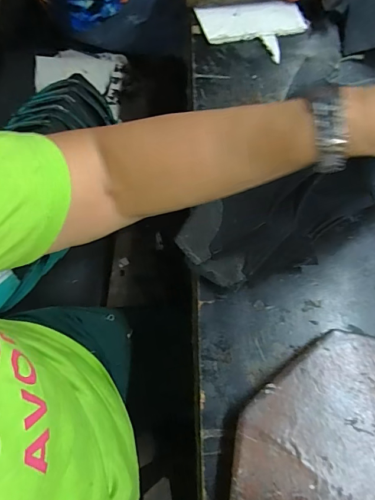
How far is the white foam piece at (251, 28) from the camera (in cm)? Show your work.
Opposite edges: (201, 32), (309, 24)
Physical size ≈ 15.6 cm
Size in the image = √((309 - 201)² + (32 - 24)²) = 108 px
Focal length ≈ 380 px
Depth = focal length · physical size / size in the image = 380 · 15.6 / 108 = 54.9 cm
